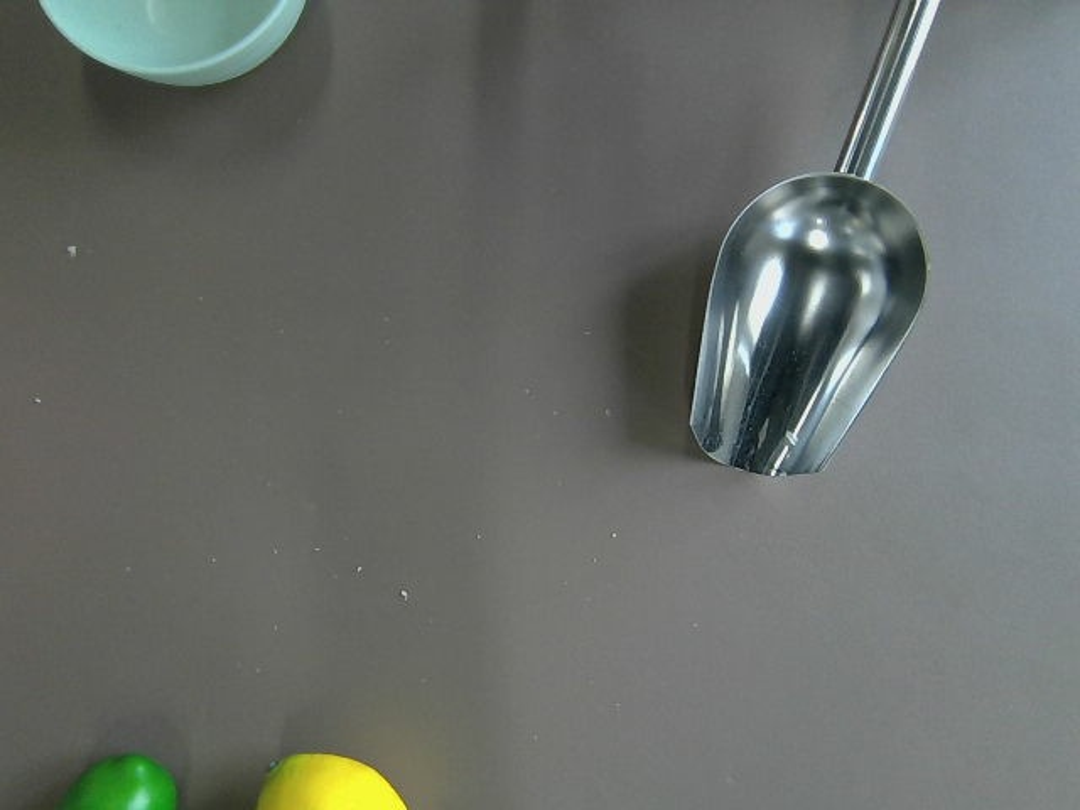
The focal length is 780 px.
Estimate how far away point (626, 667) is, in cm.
39.9
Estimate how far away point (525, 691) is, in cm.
40.1
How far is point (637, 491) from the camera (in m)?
0.401
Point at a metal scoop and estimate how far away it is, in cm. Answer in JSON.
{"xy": [812, 329], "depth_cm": 37.8}
